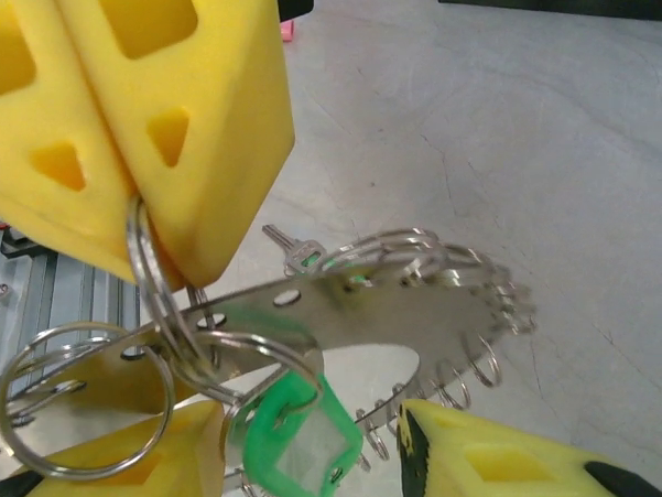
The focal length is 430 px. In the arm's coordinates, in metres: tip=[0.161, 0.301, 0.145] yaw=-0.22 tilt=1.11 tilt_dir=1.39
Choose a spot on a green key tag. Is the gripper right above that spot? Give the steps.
Green key tag: at (299, 453)
Where the gripper would land: (311, 422)
Offset right in the picture ~ -0.004 m
Offset up in the picture ~ -0.004 m
Picture right, in the arm's axes = (cos(yaw), sin(yaw)) = (cos(-0.22), sin(-0.22)) = (0.976, -0.218)
Picture up, in the arm's axes = (-sin(yaw), cos(yaw)) = (0.218, 0.976)
Move = offset right * picture right + offset up * picture up = -0.004 * (0.976, -0.218) + (-0.004) * (0.218, 0.976) = (-0.005, -0.003) m
Goal = tip + move = (0.161, 0.301) + (-0.005, -0.003) = (0.156, 0.298) m
Length of the move = sqrt((-0.005)**2 + (-0.003)**2) = 0.006 m
Lined up (within 0.02 m)? 0.006 < 0.02, so yes
